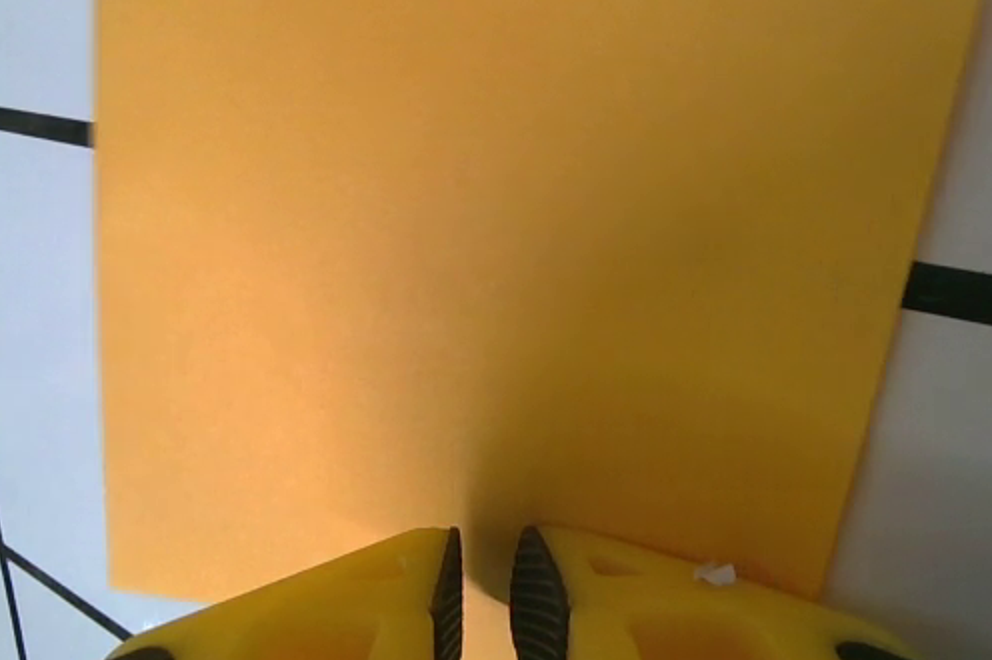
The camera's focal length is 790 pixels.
So if I just push forward from here, do I pass within 2 cm of the paper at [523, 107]? no
How much reach is still needed along the approach axis to get level with the paper? Round it. That'd be 1 cm.
